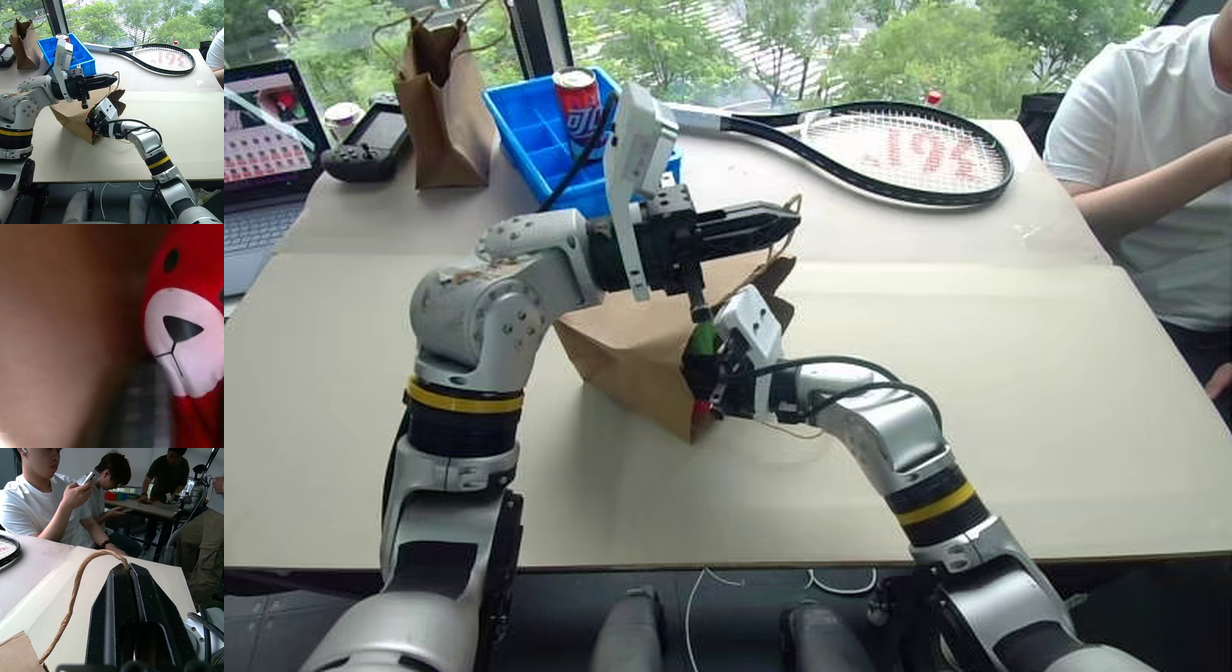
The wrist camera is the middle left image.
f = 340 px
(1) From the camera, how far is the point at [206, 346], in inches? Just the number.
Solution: 2.9
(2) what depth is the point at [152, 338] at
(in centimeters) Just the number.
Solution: 7.9
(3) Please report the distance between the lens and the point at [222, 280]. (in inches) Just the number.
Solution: 2.8
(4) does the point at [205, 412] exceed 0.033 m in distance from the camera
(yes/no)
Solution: Yes
